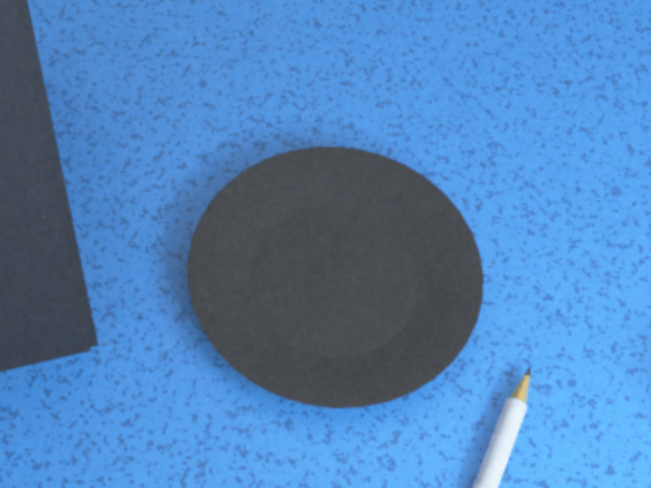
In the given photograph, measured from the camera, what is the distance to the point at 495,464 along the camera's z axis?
1.03 meters

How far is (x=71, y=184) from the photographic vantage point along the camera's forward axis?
3.808 ft

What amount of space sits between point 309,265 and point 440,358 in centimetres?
14.9

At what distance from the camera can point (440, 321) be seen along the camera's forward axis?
1102 mm

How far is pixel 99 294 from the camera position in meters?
1.11

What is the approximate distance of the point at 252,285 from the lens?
43.96 inches

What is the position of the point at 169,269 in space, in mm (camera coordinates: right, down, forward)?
(-142, 23, 1123)

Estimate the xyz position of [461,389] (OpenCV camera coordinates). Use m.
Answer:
(0.117, 0.126, 1.086)

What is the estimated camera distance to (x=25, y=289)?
3.129 feet

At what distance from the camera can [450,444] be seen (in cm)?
106.0

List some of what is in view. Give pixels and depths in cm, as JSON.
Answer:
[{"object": "plate", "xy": [335, 277], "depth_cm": 112.7}, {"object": "marker", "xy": [500, 446], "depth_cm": 104.3}]

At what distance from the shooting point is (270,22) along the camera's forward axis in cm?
127.4
